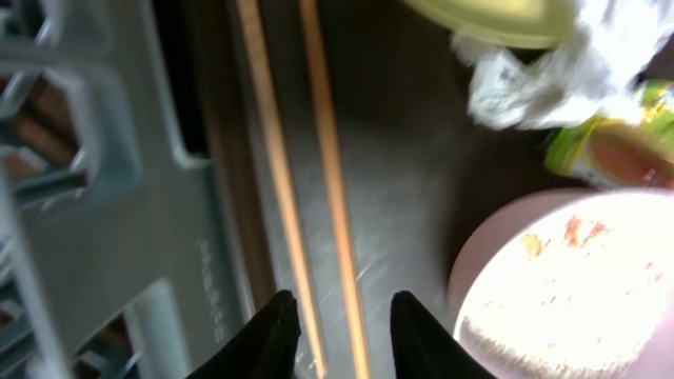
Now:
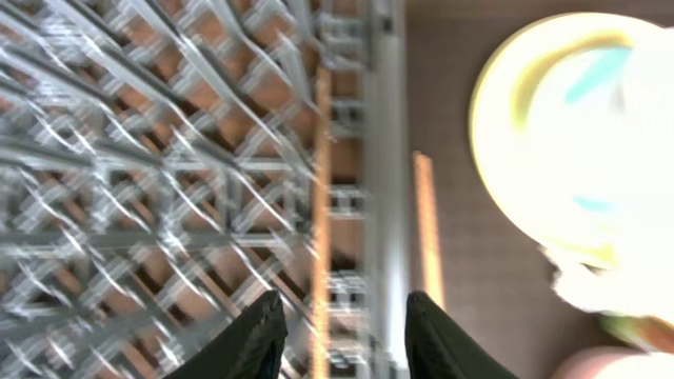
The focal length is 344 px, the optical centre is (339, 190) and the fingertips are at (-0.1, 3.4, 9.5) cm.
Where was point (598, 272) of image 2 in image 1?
[534, 62]
